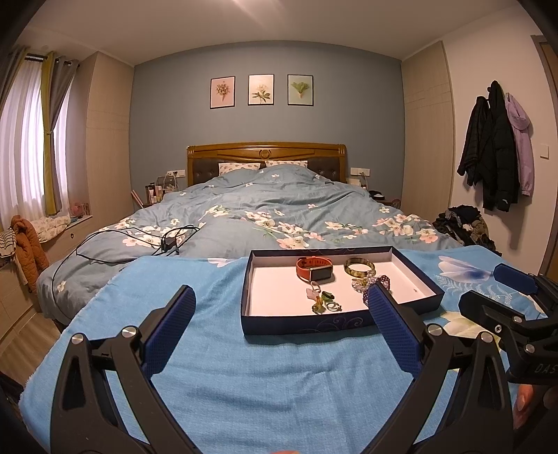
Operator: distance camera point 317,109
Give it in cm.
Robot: 217.4
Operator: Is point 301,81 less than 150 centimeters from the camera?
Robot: No
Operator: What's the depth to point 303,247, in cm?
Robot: 71.0
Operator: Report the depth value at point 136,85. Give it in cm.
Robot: 192.4
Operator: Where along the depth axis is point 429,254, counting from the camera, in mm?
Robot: 422
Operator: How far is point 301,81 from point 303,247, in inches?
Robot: 86.4
